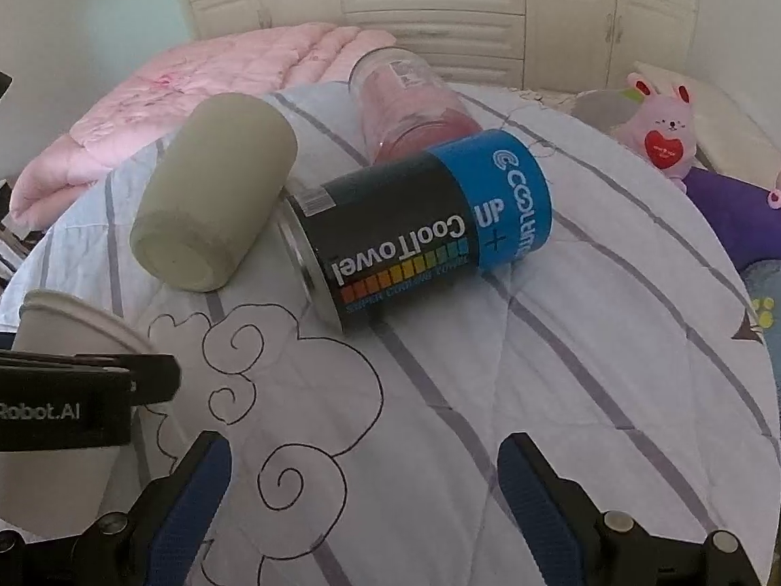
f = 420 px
- If the white paper cup were knocked straight sideways toward the closer of the photo's left and right edges, which edge would it head for, left or right?
= left
- To push the white paper cup off the nearer of the photo's left and right edges, which side of it do I poke, left or right?
= right
